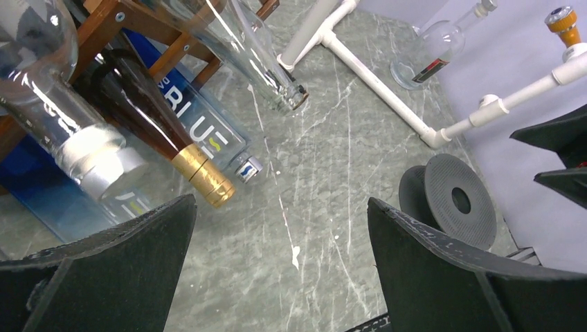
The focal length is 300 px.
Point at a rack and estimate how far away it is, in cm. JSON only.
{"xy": [117, 14], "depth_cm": 20.6}
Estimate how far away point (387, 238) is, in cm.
11.7
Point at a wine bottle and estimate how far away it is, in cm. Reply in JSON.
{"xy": [84, 143], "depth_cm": 15.2}
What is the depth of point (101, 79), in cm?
25.8
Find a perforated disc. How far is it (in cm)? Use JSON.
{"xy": [457, 195], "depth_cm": 58.9}
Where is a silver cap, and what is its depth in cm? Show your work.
Position in the image: (119, 169)
Opposite edges: (97, 157), (126, 188)
Size in pixels = sqrt((126 - 97)**2 + (188 - 157)**2) = 42 px
Real size ~ 2.1 cm
Depth = focal length * real size / size in pixels = 300 * 2.1 / 42 = 15.0 cm
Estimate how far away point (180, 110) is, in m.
0.35
